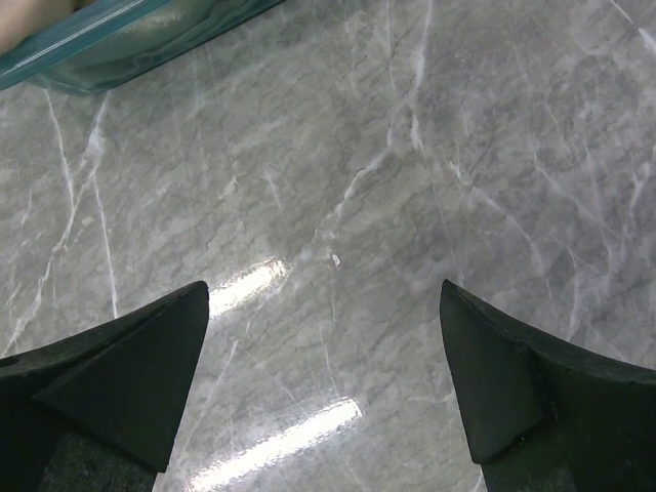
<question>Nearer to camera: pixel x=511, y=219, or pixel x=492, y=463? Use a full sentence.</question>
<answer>From the camera's viewpoint, the closer of pixel x=511, y=219 and pixel x=492, y=463 is pixel x=492, y=463.</answer>
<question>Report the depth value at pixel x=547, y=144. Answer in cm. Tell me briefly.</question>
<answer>Pixel x=547, y=144 has a depth from the camera of 23.6 centimeters.</answer>
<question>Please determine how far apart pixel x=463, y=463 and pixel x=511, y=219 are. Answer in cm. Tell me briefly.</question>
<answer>From pixel x=463, y=463 to pixel x=511, y=219 it is 14.8 centimeters.</answer>
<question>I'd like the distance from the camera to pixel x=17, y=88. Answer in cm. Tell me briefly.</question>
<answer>Judging by eye, pixel x=17, y=88 is 28.5 centimeters from the camera.</answer>
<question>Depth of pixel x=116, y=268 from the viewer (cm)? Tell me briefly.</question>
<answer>From the lens, pixel x=116, y=268 is about 27.2 centimeters away.</answer>
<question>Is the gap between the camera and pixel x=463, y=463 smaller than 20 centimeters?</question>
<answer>No</answer>
